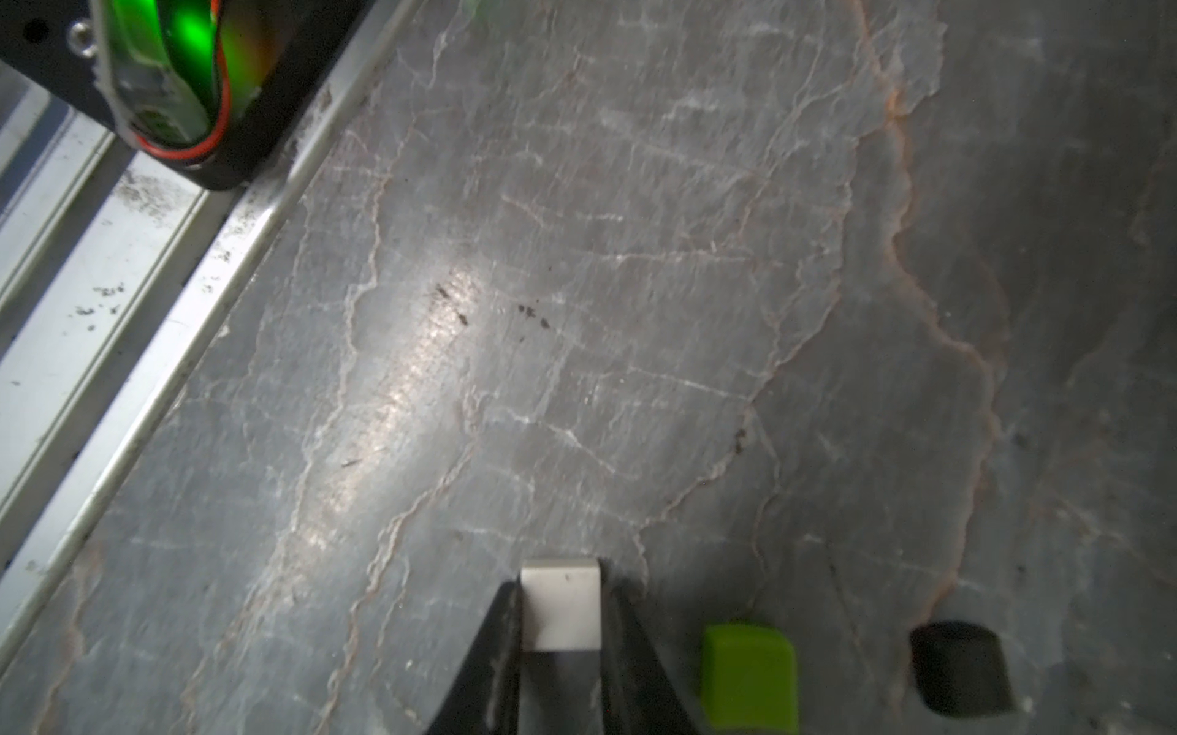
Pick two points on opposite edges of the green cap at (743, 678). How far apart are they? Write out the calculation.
Actual size: about 2.0 cm
Opposite edges: (700, 678), (797, 678)
Size in the image = 797 - 700 = 97 px
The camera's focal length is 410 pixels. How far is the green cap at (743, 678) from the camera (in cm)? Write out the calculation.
Distance = focal length * actual size / size in the image = 410 * 2.0 / 97 = 8.5 cm
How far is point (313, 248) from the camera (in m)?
0.104
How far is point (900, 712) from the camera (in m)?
0.095
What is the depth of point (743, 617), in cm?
9.6
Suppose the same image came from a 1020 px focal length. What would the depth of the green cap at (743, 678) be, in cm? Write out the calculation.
Distance = focal length * actual size / size in the image = 1020 * 2.0 / 97 = 21.0 cm
